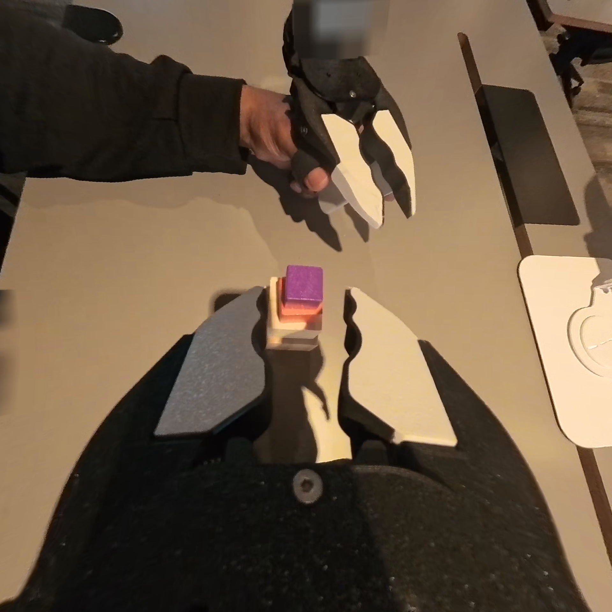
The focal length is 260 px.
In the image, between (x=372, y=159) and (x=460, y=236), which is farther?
(x=460, y=236)

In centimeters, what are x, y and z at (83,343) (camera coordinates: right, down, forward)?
(-20.5, 3.4, 23.7)

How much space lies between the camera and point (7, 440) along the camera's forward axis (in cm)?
21.0

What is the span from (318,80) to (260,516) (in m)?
0.256

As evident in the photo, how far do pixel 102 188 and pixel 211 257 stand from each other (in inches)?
5.57

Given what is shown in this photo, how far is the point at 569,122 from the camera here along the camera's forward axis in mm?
424

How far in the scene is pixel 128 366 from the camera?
0.777 ft

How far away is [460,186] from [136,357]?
17.41 inches

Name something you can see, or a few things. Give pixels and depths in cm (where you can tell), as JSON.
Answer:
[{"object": "pale wooden cube", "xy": [274, 317]}, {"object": "grey table", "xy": [132, 265], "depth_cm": 26.2}, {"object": "dark cutout panel", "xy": [523, 155], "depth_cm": 38.7}, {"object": "purple cube", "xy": [304, 285], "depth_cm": 14.2}, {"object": "larger wooden base cube", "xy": [291, 345], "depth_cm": 21.7}, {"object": "orange-red cube", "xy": [295, 314], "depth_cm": 16.0}]

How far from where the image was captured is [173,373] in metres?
0.076

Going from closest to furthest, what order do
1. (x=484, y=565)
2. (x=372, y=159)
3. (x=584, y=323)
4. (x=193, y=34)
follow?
(x=484, y=565)
(x=372, y=159)
(x=584, y=323)
(x=193, y=34)

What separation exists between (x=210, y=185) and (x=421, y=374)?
1.019 ft

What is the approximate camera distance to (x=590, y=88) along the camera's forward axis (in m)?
2.389

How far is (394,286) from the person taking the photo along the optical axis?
0.980 feet

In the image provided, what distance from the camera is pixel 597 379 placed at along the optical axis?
30.0 cm

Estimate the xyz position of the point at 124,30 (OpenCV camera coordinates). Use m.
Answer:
(-0.241, -0.365, 0.340)

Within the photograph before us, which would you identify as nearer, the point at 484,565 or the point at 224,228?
the point at 484,565

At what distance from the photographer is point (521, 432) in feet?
0.899
